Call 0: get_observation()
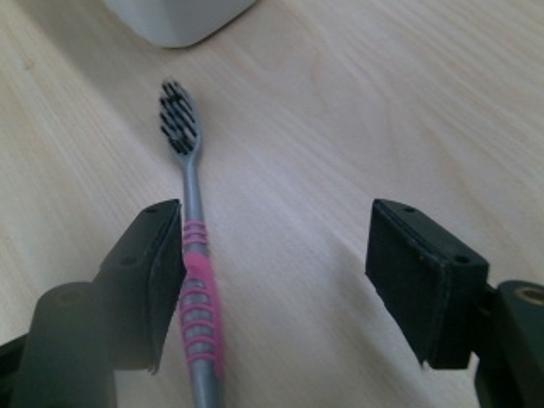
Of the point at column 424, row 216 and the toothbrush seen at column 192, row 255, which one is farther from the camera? The toothbrush seen at column 192, row 255
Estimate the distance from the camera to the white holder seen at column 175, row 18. ~0.145 m
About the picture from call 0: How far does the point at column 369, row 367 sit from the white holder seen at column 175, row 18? ~0.146 m
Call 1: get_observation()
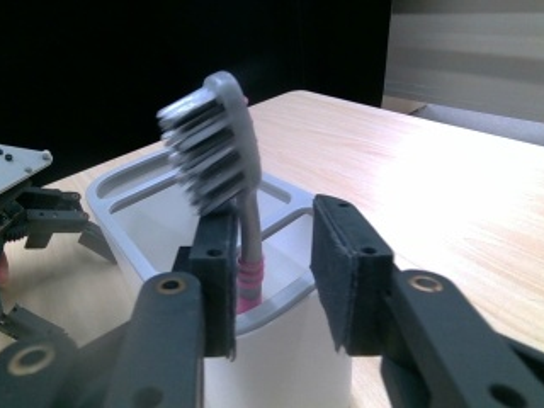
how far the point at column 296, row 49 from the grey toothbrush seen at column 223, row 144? ~1.485 m
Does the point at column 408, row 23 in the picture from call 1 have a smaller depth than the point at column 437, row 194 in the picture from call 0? No
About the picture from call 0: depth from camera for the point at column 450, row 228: ~0.133 m
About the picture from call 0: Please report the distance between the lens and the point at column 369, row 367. ~0.117 m
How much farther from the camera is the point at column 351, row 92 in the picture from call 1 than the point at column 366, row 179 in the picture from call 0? 1.230 m
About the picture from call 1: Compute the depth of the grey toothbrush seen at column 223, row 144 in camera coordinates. ~0.087 m
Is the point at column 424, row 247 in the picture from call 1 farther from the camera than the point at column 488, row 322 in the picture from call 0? Yes
